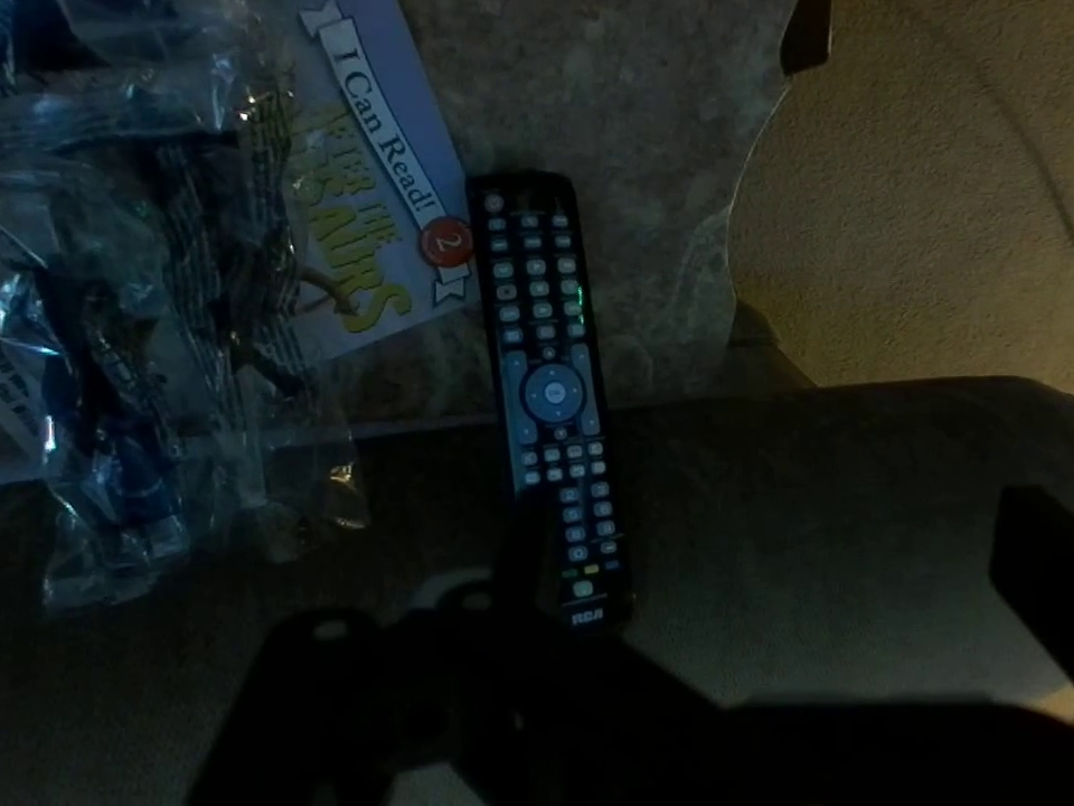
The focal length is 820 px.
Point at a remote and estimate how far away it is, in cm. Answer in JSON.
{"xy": [548, 381], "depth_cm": 35.2}
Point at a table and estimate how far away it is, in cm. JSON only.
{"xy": [633, 132], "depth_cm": 39.2}
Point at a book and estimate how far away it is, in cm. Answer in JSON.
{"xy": [385, 168], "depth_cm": 36.0}
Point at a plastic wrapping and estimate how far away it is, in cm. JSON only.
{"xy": [161, 292], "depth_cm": 30.7}
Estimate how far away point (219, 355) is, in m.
0.321
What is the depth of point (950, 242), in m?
1.203
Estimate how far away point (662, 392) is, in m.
0.476
